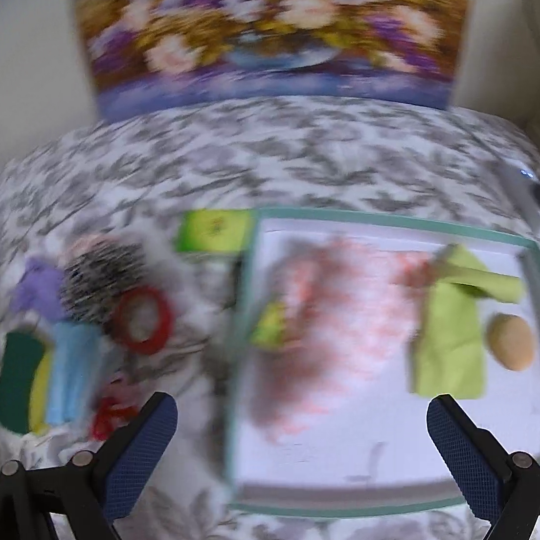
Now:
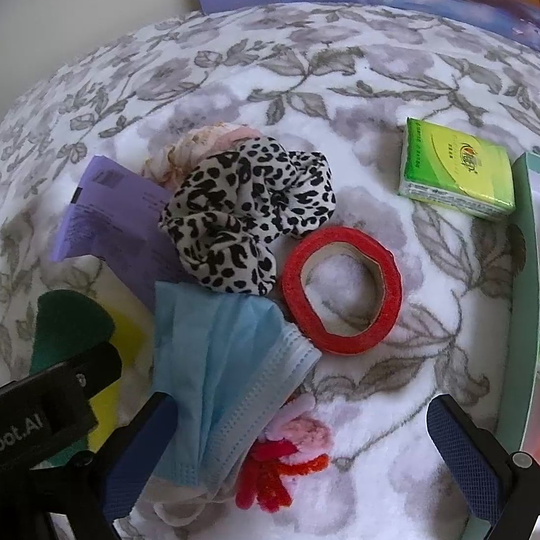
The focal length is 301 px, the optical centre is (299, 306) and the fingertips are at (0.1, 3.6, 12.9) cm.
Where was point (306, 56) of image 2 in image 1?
[152, 169]
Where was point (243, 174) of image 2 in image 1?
[95, 264]
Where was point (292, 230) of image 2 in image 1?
[118, 291]
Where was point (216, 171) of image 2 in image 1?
[84, 262]
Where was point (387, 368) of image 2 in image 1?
[169, 360]
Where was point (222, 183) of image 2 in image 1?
[87, 268]
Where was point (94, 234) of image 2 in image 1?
[32, 299]
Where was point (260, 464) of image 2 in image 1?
[99, 410]
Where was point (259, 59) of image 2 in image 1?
[128, 173]
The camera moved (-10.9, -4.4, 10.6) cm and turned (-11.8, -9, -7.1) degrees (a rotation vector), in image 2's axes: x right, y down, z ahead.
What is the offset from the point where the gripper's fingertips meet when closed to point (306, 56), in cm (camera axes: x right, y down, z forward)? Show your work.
In image 1: (152, 169)
Lens distortion: too large to triangulate
Depth by eye ~ 16.8 cm
Right of the camera ~ 0.6 cm
Down from the camera ~ -18.8 cm
Offset = (right, down, depth) - fingertips = (0.6, -18.8, 16.8) - (0.1, 3.6, 12.9) = (0.5, -22.4, 3.9) cm
Between the fingers? no
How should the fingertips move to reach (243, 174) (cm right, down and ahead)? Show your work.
In image 1: (95, 264)
Lens distortion: too large to triangulate
Depth by eye ~ 11.8 cm
Right of the camera ~ -2.4 cm
Down from the camera ~ -5.6 cm
Offset = (right, down, depth) - fingertips = (-2.4, -5.6, 11.8) - (0.1, 3.6, 12.9) = (-2.5, -9.2, -1.1) cm
Between the fingers? no
